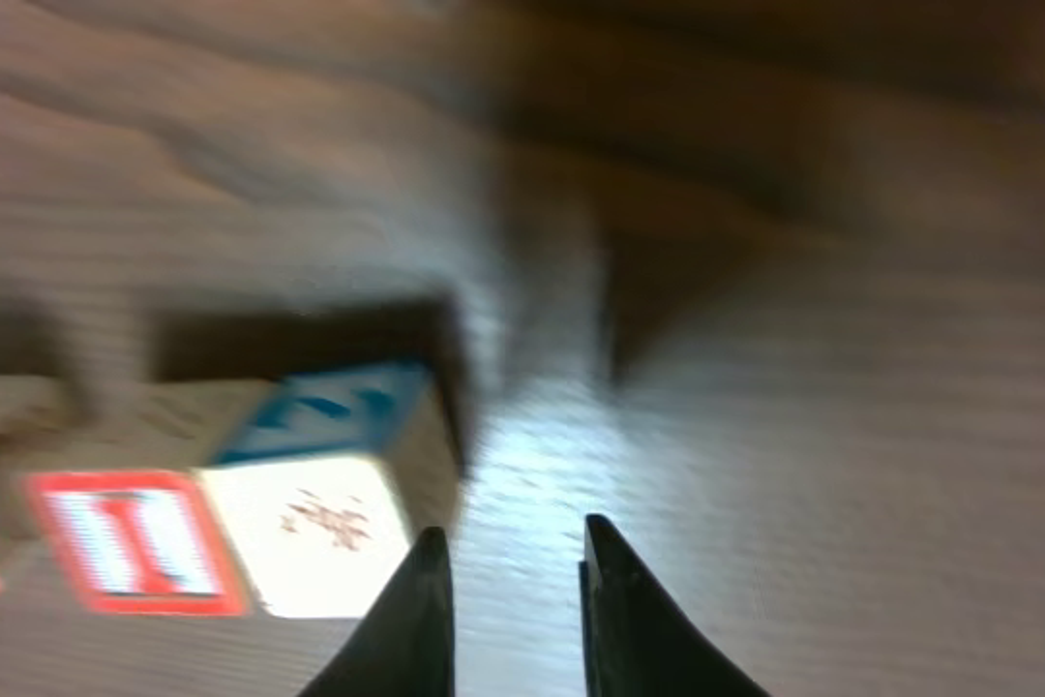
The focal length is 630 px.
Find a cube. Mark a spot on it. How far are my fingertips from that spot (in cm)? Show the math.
Where the fingertips would meet: at (497, 576), depth ≈ 9.5 cm
Cube: at (132, 533), depth ≈ 10.0 cm
Ahead = object depth − fingertip depth = 10.0 − 9.5 = 0.5 cm
Right of the fingertips ≈ -5.9 cm
Down from the fingertips ≈ -0.5 cm
Total distance = √(ahead² + right² + down²) = √(0.5² + (-5.9)² + (-0.5)²) = 5.9 cm
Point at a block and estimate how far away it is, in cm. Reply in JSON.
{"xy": [331, 481], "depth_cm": 9.1}
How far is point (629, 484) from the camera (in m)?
0.12
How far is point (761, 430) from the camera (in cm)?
10.9
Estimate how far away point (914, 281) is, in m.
0.10
